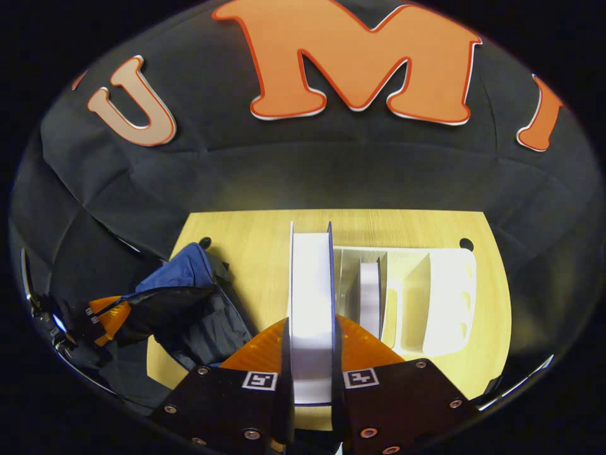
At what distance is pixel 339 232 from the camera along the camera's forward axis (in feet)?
1.902

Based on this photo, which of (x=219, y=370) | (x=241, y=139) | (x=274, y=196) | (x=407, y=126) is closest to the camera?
(x=219, y=370)

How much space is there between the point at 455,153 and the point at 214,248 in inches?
28.39

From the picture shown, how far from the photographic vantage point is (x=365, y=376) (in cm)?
6.0

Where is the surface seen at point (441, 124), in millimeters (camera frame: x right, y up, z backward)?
(239, 206, -245)

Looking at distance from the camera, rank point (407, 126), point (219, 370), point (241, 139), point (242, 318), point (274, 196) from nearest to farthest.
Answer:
point (219, 370), point (407, 126), point (241, 139), point (242, 318), point (274, 196)

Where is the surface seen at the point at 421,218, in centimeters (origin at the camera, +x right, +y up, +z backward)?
(37.5, 3.5, -56.2)

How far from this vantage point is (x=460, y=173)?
358 mm

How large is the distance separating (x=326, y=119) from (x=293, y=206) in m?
0.366

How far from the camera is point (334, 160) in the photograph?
39.9cm

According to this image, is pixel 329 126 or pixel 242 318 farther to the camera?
pixel 242 318

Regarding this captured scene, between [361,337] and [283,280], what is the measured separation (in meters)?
0.433

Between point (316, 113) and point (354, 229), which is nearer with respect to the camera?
point (316, 113)

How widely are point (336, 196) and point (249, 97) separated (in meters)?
0.374

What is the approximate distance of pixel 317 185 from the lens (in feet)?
1.649

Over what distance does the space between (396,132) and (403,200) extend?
28.3cm

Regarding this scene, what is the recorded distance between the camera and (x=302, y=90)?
0.773 feet

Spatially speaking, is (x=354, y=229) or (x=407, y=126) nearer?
(x=407, y=126)

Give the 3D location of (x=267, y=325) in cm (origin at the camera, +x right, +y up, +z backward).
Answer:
(-8.9, -27.9, -45.2)

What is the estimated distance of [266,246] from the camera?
590 mm

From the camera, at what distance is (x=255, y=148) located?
0.378 metres

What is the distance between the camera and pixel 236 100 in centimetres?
25.5

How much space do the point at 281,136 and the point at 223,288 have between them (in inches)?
15.98
